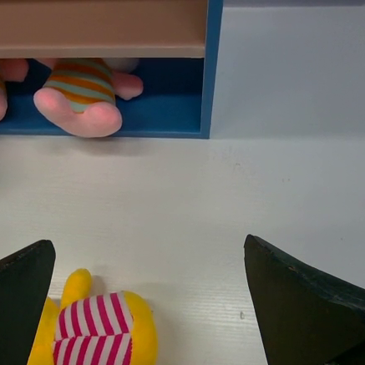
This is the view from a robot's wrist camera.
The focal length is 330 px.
**How far do I shift left or right to line up with the yellow bear at (x=99, y=351)? A rough figure will do.**
41 millimetres to the left

**Depth to the yellow bear at (x=99, y=351), please. A rough figure will do.**
255 millimetres

